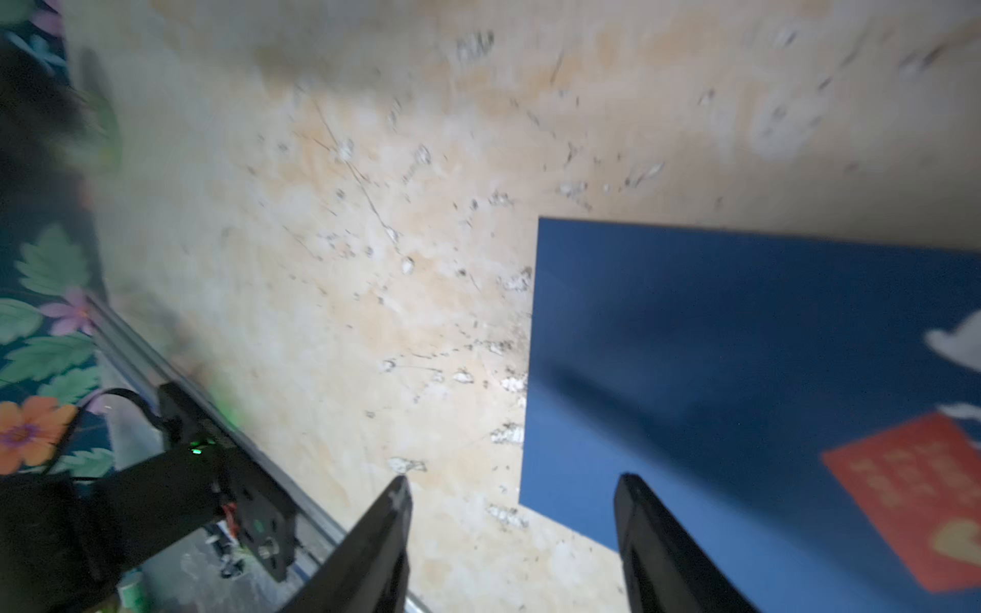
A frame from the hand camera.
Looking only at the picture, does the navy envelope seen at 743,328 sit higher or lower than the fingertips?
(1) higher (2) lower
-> 1
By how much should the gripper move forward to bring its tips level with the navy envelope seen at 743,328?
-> 19 millimetres
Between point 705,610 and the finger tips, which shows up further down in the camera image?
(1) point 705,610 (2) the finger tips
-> 1
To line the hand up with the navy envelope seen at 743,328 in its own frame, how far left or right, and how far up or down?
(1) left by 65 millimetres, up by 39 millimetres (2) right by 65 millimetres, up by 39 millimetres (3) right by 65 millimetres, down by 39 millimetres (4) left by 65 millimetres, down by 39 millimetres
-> 2
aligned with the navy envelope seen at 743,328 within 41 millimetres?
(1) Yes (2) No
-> 2
